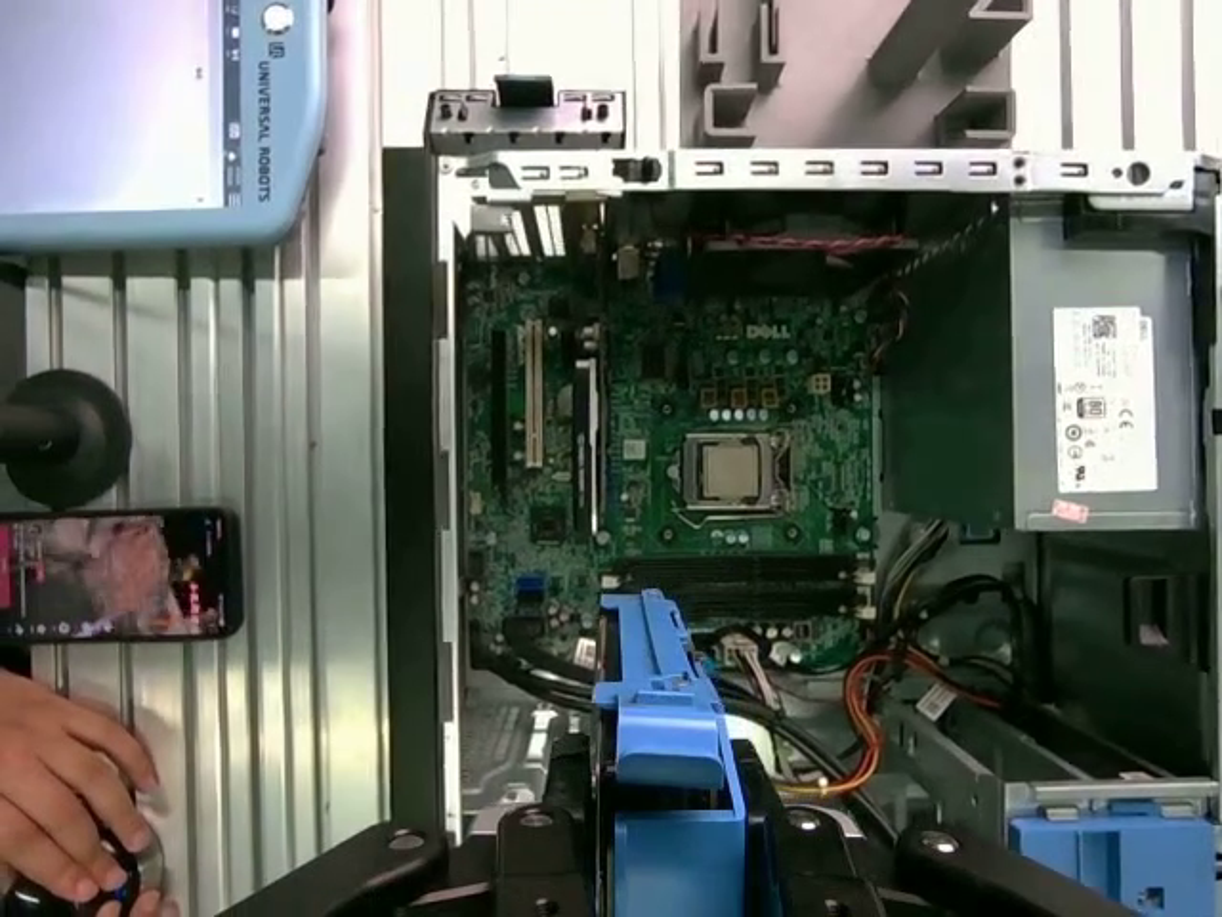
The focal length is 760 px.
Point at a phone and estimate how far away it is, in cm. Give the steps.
Position in the image: (107, 574)
Edge pixels: (119, 510), (122, 640)
Apparent size = √((122 − 119)² + (640 − 510)²) = 130 px
Physical size ≈ 7.8 cm
Depth = focal length × physical size ÷ apparent size = 760 × 7.8 ÷ 130 = 45.6 cm
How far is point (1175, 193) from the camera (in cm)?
30.2
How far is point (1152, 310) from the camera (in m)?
0.32
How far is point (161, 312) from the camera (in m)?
0.46
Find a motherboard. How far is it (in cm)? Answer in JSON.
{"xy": [673, 440], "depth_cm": 45.1}
